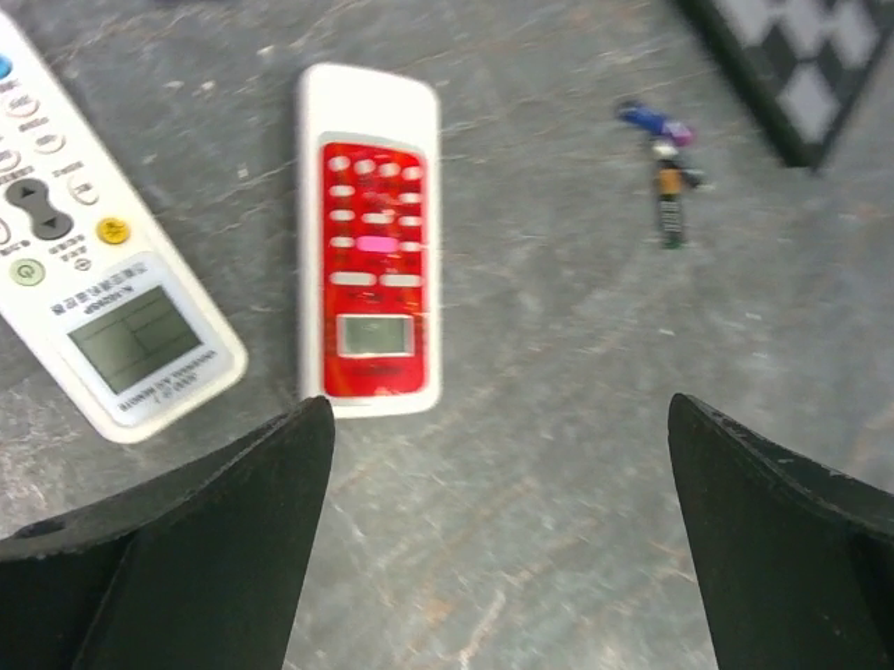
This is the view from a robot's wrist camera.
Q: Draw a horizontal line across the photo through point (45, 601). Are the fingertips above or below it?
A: Above.
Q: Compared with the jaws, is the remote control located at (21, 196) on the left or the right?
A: Left.
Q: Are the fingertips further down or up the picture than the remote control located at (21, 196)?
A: Down.
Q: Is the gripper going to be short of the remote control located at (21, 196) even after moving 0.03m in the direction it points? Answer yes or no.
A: Yes.
